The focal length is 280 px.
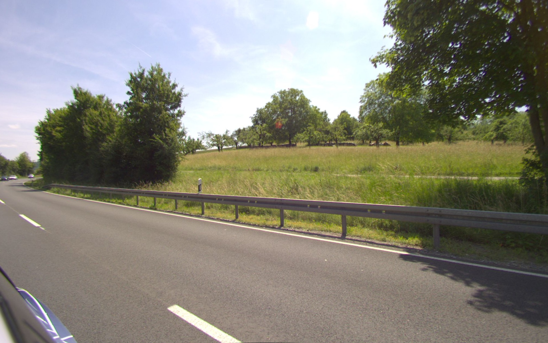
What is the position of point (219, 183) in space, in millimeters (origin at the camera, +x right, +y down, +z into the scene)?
(-3151, 765, 17792)

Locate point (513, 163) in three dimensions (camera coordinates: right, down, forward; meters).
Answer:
(12.91, -0.35, 15.06)

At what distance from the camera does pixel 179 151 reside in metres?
24.5

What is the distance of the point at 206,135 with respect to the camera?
244 feet

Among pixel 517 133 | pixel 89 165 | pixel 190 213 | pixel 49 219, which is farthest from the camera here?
pixel 517 133

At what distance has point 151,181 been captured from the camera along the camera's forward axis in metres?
24.5

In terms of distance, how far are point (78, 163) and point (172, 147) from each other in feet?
102

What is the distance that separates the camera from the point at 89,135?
31320 millimetres

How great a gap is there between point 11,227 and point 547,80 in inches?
609

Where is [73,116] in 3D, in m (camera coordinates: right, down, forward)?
(-24.59, -6.59, 35.65)

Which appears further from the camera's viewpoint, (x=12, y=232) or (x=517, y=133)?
(x=517, y=133)

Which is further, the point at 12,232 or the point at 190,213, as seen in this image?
the point at 190,213

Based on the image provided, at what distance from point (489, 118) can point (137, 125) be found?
74.6 ft

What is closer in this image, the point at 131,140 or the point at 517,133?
the point at 131,140

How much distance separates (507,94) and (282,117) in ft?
155

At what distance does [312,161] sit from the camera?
26.0m

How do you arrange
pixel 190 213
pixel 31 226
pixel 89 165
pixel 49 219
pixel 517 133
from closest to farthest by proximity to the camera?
pixel 31 226 < pixel 49 219 < pixel 190 213 < pixel 89 165 < pixel 517 133

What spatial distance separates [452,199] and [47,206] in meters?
19.5

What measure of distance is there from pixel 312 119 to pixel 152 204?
43.3 metres

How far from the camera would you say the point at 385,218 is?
6.22m

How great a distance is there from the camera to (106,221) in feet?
33.7

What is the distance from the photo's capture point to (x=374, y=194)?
10.7 metres

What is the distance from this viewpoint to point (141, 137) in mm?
23485
